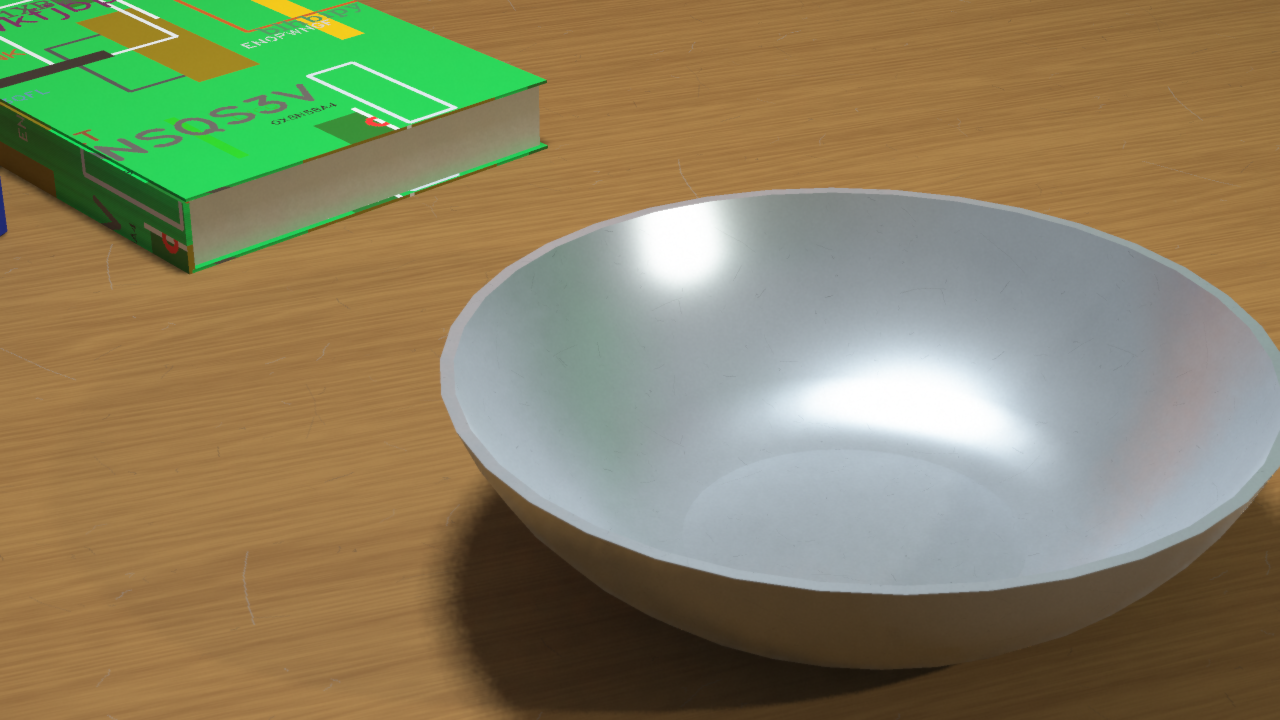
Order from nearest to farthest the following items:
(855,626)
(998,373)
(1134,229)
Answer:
(855,626), (998,373), (1134,229)

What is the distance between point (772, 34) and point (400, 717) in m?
0.405

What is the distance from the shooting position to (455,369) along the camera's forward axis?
0.524 metres

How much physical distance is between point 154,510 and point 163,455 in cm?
2.5

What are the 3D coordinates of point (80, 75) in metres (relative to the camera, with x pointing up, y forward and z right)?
(0.087, 0.745, -0.171)

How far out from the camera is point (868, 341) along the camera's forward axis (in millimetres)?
600

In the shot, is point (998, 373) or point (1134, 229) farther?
point (1134, 229)

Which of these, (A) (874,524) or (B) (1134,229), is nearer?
(A) (874,524)

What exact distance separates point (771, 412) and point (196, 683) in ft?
0.527

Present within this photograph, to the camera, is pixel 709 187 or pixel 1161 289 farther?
pixel 709 187

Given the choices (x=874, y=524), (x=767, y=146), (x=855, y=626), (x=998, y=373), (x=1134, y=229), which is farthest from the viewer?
(x=767, y=146)

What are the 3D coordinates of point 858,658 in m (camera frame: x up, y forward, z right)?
(-0.058, 0.473, 0.042)

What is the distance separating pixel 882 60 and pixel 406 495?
0.314 metres

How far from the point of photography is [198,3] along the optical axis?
2.631 feet

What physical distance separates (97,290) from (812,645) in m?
0.279

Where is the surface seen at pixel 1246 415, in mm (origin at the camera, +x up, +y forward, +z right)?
(-12, 527, 131)

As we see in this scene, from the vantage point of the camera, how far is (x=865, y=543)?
0.545m

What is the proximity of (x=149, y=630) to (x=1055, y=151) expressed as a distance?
1.149 feet

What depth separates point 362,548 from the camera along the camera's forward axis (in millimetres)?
550

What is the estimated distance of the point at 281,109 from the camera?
721 mm

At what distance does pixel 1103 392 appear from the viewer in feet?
1.876

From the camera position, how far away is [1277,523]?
1.839 ft

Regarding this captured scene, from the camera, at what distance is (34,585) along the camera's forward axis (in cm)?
53.6
